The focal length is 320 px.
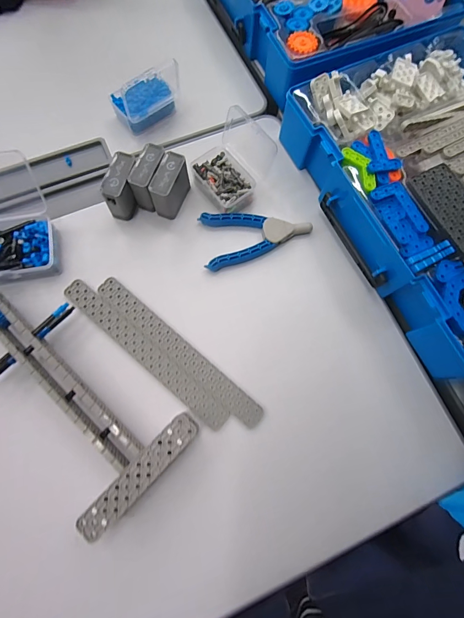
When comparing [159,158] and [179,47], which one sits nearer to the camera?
[159,158]

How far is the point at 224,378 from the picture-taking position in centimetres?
34.1

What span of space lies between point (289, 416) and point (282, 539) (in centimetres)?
11.1

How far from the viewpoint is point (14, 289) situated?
1.173 feet

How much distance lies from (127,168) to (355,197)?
0.816ft

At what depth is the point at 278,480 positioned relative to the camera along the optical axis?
0.32 meters

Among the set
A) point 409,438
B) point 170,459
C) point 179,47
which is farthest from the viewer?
point 179,47

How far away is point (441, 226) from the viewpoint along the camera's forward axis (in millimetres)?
328

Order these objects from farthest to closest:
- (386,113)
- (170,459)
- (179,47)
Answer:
(179,47)
(386,113)
(170,459)

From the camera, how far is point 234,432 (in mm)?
329

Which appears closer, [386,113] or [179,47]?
[386,113]

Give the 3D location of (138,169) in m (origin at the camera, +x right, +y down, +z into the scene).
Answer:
(-0.103, -0.153, 0.352)

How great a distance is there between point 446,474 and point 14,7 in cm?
83.9

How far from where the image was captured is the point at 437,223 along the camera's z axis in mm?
329

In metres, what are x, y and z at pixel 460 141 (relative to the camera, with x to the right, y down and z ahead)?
(0.257, -0.189, 0.360)

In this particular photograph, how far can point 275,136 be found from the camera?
42.8 centimetres

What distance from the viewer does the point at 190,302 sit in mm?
364

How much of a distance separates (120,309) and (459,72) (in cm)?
51.4

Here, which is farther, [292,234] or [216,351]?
[292,234]

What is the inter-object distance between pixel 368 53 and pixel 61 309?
1.523ft

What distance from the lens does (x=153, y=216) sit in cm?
39.5

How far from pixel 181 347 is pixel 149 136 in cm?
28.8

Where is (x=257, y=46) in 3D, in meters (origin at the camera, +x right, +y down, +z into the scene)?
(0.034, -0.359, 0.438)
